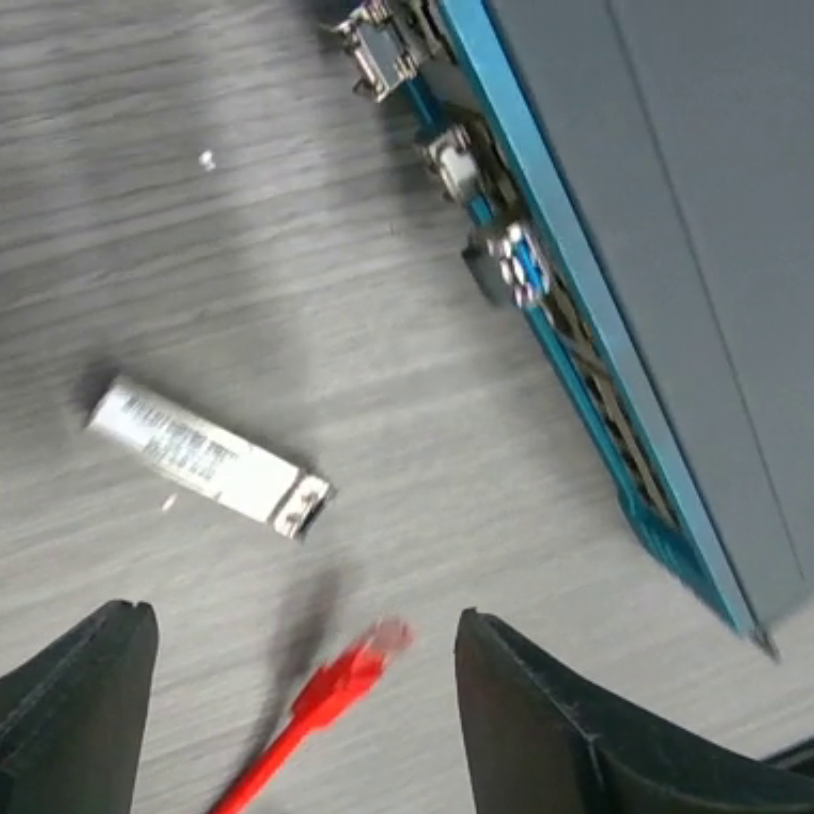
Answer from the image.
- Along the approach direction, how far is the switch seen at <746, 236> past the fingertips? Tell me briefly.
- 5.3 centimetres forward.
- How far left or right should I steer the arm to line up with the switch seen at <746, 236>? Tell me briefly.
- 8.1 centimetres right, more or less.
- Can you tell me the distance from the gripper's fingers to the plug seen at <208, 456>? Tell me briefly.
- approx 4.8 centimetres
